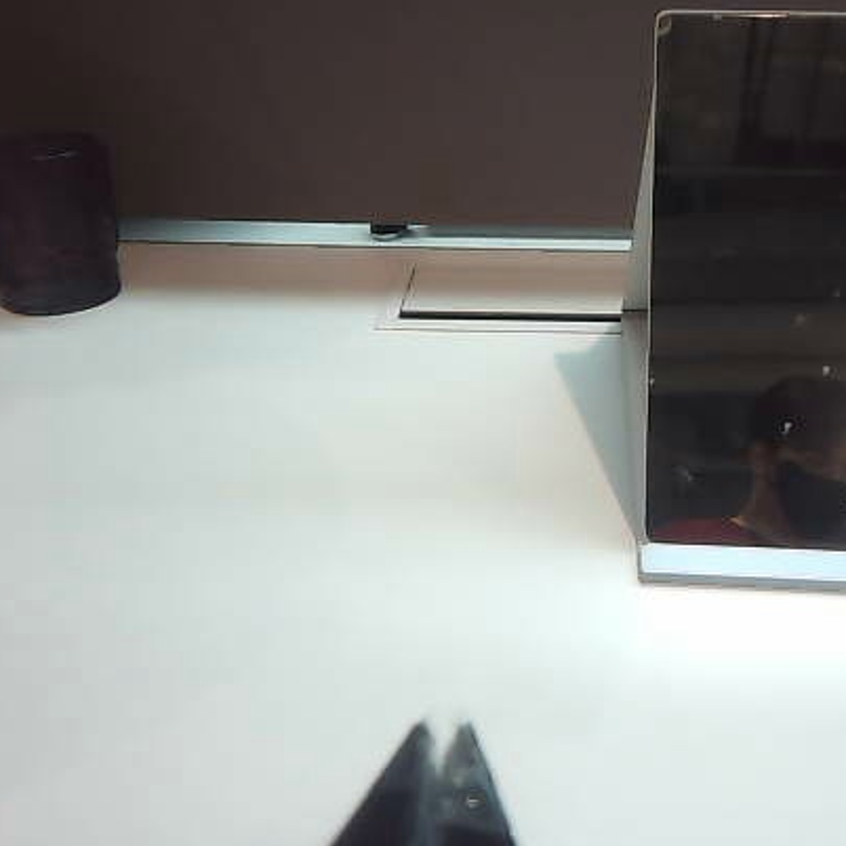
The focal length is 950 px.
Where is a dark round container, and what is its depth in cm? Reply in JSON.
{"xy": [43, 224], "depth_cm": 58.3}
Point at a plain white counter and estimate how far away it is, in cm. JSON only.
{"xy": [165, 573], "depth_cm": 37.6}
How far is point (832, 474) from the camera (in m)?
0.39
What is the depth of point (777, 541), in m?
0.39
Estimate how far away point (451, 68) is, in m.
0.66
